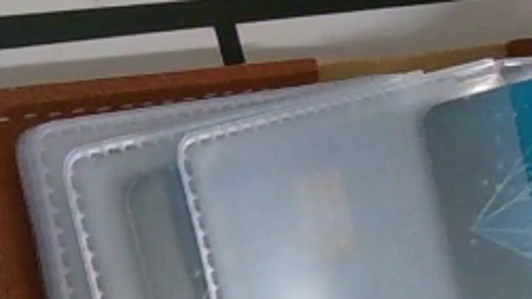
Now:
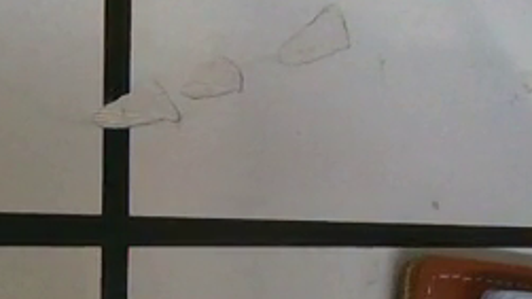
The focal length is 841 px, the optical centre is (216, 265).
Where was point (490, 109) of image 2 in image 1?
out of view
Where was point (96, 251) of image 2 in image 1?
out of view
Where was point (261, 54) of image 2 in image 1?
out of view
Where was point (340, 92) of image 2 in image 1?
out of view
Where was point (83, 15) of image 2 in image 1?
out of view
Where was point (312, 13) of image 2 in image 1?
out of view
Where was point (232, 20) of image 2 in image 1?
out of view
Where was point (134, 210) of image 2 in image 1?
out of view
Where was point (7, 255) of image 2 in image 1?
out of view
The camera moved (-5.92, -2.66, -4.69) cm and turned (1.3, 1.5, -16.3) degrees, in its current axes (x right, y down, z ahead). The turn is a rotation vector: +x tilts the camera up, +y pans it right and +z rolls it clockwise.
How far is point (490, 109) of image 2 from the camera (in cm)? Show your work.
In image 1: out of view, so can't triangulate
Estimated depth: about 15.3 cm
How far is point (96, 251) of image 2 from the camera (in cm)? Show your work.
In image 1: out of view, so can't triangulate
Estimated depth: about 10.5 cm
